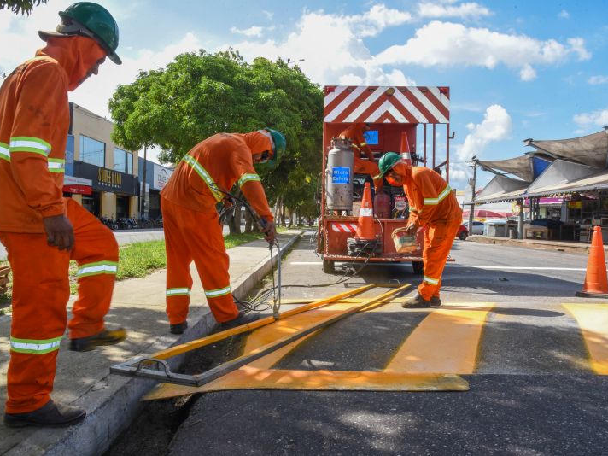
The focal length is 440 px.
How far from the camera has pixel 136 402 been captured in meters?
2.48

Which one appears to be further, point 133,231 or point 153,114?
point 133,231

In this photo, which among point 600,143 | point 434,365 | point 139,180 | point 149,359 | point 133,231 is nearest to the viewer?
point 149,359

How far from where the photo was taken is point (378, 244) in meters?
7.12

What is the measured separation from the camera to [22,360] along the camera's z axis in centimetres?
189

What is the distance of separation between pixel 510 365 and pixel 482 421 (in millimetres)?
970

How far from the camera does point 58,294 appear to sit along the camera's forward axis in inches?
77.5

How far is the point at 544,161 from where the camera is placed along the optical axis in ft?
78.1

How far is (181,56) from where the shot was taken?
653 inches

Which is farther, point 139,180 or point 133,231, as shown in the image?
point 139,180

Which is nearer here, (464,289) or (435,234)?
(435,234)

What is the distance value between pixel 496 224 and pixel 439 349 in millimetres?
28234

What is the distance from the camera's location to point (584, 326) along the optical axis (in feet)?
12.8

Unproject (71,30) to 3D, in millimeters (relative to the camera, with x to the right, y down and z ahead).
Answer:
(-1150, -977, 2191)

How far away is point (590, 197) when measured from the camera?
22.6 metres

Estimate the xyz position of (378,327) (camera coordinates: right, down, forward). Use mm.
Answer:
(679, 903, 4039)

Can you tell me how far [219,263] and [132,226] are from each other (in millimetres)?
31336

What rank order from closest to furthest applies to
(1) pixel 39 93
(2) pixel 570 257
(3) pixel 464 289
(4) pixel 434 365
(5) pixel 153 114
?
(1) pixel 39 93, (4) pixel 434 365, (3) pixel 464 289, (2) pixel 570 257, (5) pixel 153 114

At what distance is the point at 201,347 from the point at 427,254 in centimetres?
264

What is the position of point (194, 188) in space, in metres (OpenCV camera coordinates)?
(-0.86, -0.31, 3.47)

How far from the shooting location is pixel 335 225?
24.2ft

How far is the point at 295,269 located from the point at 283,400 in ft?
21.2

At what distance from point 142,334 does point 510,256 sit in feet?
38.8
